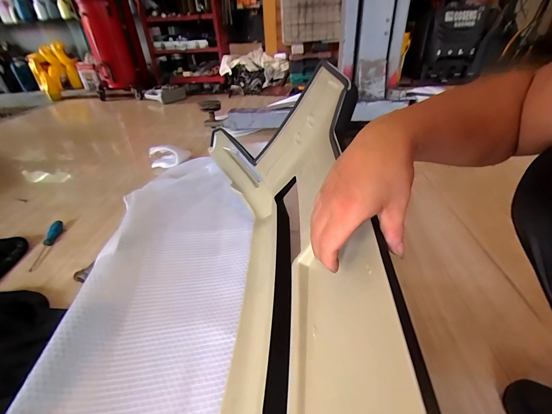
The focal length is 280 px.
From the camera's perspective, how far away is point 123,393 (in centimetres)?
46.3

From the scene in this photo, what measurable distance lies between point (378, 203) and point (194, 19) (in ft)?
7.942

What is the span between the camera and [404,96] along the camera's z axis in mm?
1362

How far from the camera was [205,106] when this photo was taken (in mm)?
1418

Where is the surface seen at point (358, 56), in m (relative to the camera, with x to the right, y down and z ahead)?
(0.394, -0.719, 1.337)

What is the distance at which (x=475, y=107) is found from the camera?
11.73 inches

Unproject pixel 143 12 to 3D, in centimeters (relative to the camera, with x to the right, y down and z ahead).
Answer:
(-97.9, -144.2, 206.9)

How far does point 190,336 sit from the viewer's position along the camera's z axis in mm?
543

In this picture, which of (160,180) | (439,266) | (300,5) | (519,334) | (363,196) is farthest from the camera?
(300,5)

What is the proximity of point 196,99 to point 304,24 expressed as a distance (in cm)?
111.3

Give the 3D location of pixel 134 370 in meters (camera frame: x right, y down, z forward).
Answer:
(-0.249, 0.288, 0.492)

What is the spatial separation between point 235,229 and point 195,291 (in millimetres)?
225

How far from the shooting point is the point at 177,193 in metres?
0.909

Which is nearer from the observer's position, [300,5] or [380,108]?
[380,108]

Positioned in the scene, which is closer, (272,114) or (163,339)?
(163,339)

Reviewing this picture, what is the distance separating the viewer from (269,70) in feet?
8.406

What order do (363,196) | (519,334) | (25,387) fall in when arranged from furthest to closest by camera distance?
1. (519,334)
2. (25,387)
3. (363,196)

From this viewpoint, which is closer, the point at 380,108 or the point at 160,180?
the point at 160,180

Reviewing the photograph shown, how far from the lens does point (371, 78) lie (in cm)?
137.2

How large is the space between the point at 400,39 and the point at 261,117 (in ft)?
2.520

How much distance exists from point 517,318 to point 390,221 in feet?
1.633

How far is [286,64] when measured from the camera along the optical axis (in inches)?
103.17

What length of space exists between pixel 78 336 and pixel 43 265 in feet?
1.182
